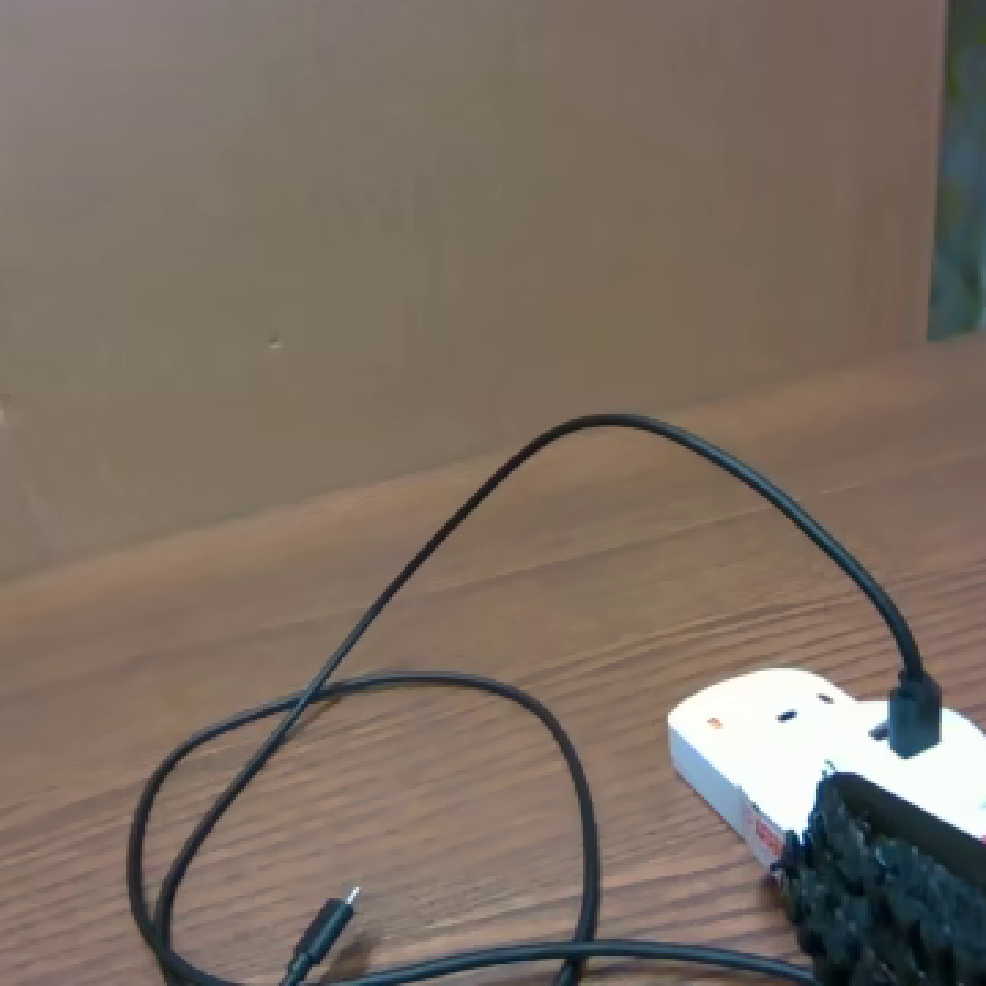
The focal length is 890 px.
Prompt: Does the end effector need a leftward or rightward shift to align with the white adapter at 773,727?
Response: Right.

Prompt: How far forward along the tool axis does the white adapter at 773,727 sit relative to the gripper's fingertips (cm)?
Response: 17.7 centimeters.

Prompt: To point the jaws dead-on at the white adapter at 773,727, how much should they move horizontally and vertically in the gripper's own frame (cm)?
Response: Right 13.7 centimeters, down 13.4 centimeters.

